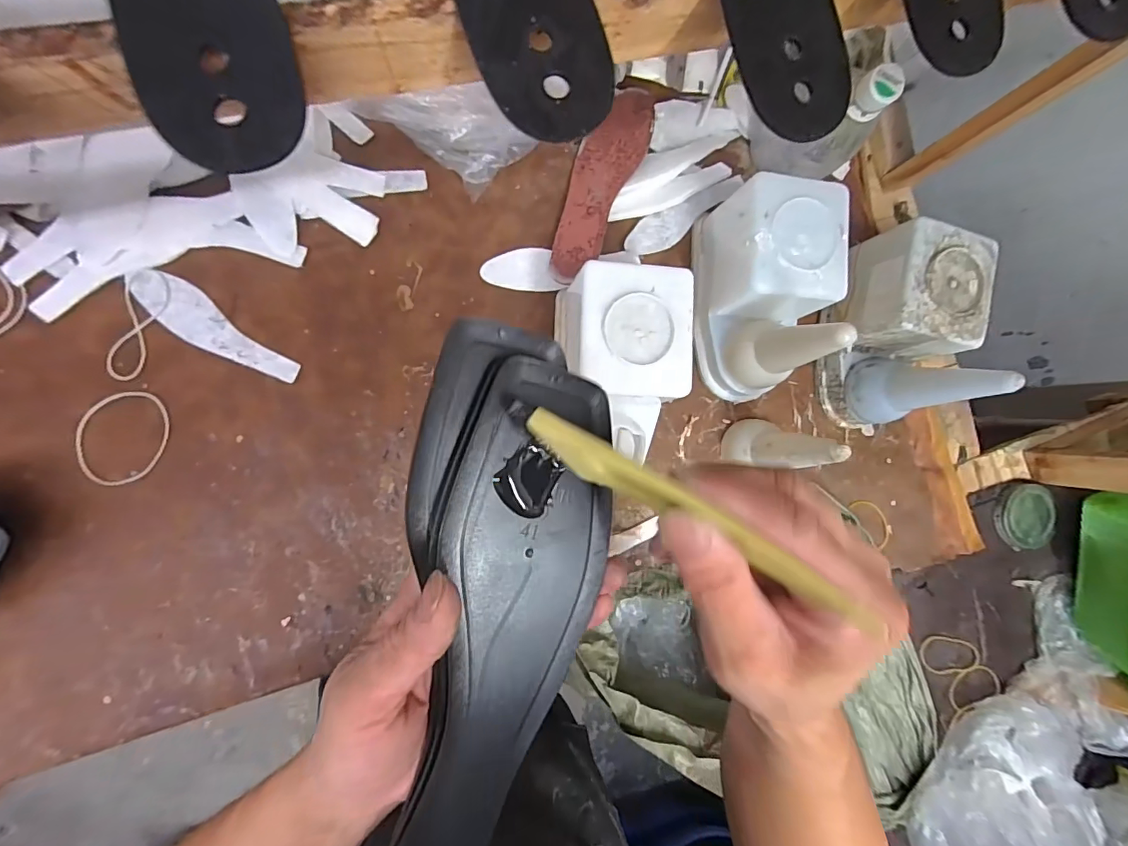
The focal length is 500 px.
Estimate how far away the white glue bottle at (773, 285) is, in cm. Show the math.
Edges: (764, 171), (764, 394)
True size ~ 21.8 cm
Size in pixels = 394 - 171 = 223 px
Distance = focal length * true size / size in pixels = 500 * 21.8 / 223 = 48.9 cm
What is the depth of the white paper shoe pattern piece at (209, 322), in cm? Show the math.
Edges: (135, 272), (287, 383)
True size ~ 17.6 cm
Size in pixels = sqrt((287 - 135)**2 + (383 - 272)**2) = 188 px
Distance = focal length * true size / size in pixels = 500 * 17.6 / 188 = 46.8 cm
